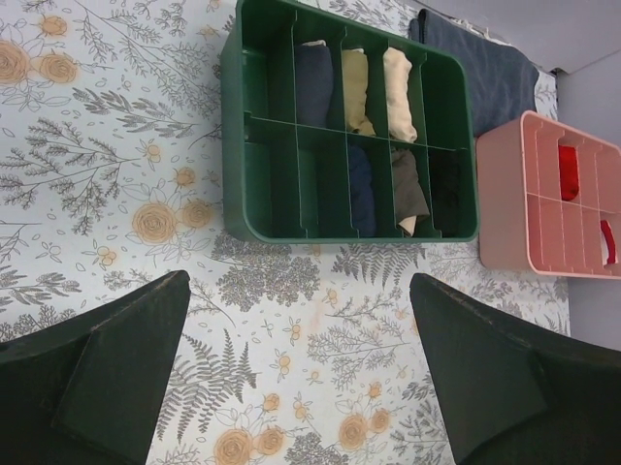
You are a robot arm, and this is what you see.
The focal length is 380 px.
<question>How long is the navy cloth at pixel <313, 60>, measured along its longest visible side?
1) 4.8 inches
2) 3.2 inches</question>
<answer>2) 3.2 inches</answer>
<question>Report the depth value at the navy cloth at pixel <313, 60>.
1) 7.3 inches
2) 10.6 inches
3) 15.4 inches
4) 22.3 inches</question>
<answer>3) 15.4 inches</answer>
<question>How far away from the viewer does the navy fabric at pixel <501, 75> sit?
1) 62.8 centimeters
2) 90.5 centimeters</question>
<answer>1) 62.8 centimeters</answer>
